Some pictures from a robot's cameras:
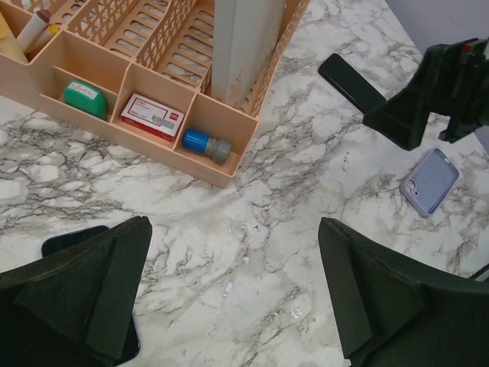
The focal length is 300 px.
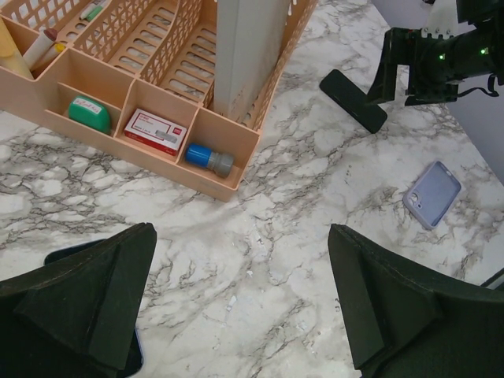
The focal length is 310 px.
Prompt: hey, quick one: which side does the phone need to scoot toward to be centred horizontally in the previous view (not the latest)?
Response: Right.

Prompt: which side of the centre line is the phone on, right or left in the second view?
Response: Right.

